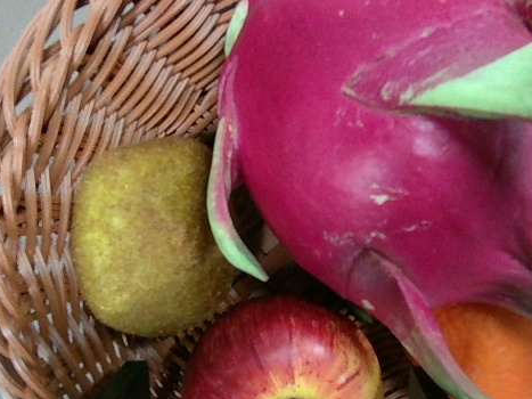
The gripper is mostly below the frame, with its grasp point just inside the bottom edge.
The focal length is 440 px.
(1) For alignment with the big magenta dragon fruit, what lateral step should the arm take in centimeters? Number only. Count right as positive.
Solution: +3
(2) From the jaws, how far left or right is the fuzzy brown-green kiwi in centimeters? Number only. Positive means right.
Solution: -4
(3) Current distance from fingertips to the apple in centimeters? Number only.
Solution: 3
